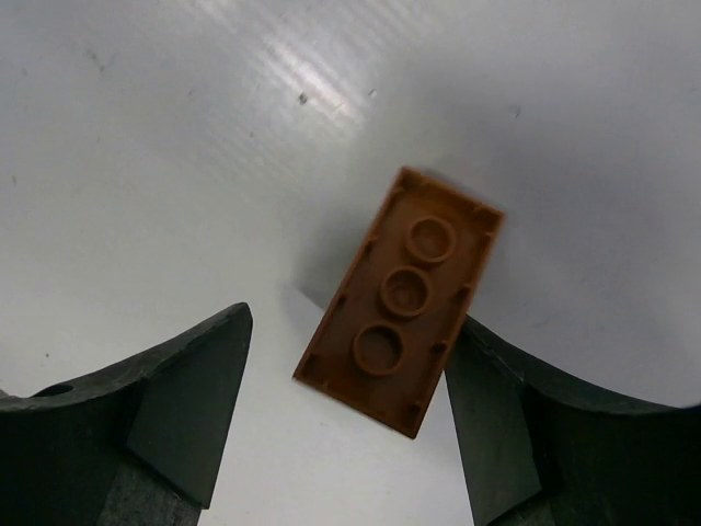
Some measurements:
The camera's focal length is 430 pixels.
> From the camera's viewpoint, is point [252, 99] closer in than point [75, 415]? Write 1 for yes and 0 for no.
0
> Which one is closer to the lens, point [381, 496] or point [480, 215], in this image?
point [480, 215]
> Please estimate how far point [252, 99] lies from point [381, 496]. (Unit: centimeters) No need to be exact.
approx. 19 centimeters
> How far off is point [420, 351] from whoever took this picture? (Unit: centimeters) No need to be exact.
approx. 11 centimeters
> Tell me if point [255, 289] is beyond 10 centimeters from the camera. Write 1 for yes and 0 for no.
1
